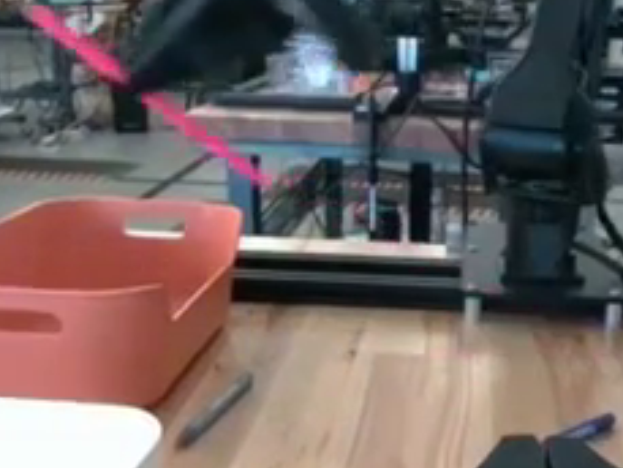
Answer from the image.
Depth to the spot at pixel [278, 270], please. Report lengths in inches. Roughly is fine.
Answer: about 29 inches
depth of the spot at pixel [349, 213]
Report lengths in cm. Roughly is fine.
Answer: about 256 centimetres
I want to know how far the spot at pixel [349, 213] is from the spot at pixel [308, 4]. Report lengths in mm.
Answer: about 2109 millimetres
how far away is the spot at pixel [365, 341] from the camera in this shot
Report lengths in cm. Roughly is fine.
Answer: about 62 centimetres
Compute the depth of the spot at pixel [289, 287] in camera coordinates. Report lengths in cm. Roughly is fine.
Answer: about 70 centimetres
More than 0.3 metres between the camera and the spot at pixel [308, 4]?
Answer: yes
